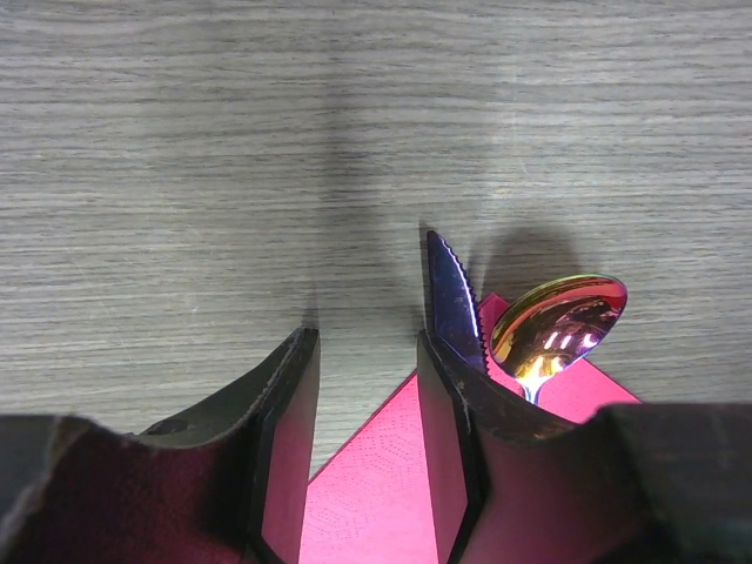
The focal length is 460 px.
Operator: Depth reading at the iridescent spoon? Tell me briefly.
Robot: From the viewpoint of this photo, the iridescent spoon is 13.0 centimetres away.
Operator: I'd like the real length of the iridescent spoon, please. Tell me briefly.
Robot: The longest side of the iridescent spoon is approximately 4.3 centimetres.
